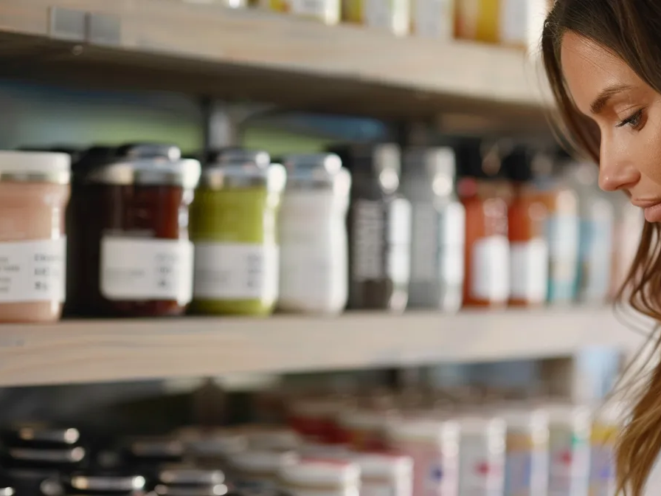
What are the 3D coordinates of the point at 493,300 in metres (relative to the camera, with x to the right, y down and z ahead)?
(0.23, 0.07, 1.53)

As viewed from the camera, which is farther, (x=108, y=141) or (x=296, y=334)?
(x=108, y=141)

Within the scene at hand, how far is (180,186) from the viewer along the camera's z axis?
3.73 feet

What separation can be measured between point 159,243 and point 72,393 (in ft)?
1.58

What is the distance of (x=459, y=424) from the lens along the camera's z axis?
1464mm

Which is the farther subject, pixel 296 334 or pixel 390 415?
pixel 390 415

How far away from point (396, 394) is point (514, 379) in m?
0.47

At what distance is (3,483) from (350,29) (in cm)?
63

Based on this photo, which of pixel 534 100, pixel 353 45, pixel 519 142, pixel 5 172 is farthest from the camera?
pixel 519 142

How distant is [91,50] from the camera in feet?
3.69

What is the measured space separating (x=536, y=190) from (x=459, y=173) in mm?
123

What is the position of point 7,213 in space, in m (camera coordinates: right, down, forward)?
(-0.31, -0.03, 1.04)

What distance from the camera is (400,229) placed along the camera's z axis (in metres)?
1.39

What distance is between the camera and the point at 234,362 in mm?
1155

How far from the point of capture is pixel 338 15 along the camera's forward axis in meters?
1.33

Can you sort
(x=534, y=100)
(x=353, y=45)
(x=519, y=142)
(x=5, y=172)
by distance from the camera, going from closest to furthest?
(x=5, y=172) < (x=353, y=45) < (x=534, y=100) < (x=519, y=142)

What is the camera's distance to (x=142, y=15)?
42.6 inches

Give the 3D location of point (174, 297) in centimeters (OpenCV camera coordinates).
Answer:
(-16, 5, 113)

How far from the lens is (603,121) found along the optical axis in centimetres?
97

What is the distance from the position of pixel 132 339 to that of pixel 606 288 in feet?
3.03

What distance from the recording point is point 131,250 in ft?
3.66

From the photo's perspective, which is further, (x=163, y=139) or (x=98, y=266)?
(x=163, y=139)

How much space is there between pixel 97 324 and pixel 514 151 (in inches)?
31.4
